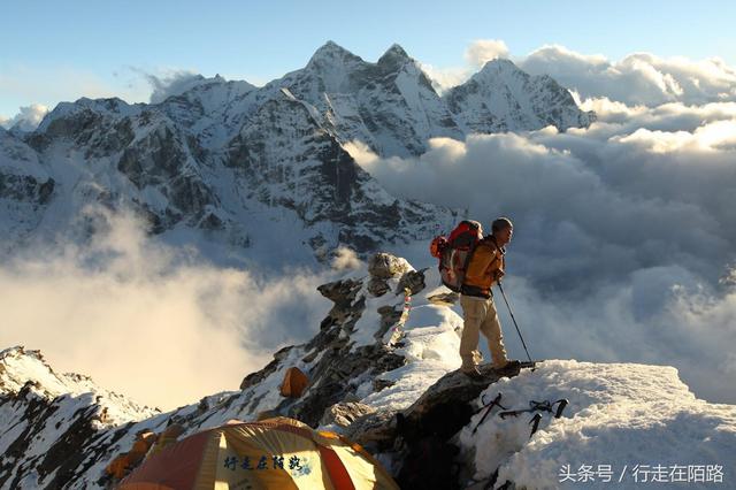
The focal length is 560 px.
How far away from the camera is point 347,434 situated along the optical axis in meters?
13.5

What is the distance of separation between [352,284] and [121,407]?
4062cm

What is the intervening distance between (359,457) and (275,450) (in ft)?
5.46

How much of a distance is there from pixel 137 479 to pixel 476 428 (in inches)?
254

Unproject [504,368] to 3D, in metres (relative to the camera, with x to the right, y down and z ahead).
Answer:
(3.03, 2.74, 12.48)

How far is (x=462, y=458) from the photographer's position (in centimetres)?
1067

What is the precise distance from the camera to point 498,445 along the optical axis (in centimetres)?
1020

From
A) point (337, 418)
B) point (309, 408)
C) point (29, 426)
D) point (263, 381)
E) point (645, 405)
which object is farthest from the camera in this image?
point (29, 426)

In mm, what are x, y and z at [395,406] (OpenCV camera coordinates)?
(765, 4577, 15930)

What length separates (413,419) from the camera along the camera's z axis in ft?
40.1

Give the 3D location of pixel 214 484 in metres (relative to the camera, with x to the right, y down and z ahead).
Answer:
(-2.57, 4.02, 9.43)

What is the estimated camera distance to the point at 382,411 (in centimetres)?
1476

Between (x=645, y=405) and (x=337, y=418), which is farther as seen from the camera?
(x=337, y=418)

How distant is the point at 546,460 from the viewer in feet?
26.0

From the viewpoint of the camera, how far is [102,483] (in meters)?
41.0

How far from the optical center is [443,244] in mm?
13391

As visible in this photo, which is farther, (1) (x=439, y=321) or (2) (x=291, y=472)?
(1) (x=439, y=321)

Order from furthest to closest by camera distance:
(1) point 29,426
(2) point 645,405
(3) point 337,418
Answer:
(1) point 29,426 > (3) point 337,418 > (2) point 645,405

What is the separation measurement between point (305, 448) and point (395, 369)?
571 inches

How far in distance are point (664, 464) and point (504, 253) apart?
6.31 m

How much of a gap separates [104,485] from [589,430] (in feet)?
137

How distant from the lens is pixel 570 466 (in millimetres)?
7676

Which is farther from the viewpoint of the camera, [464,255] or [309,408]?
[309,408]
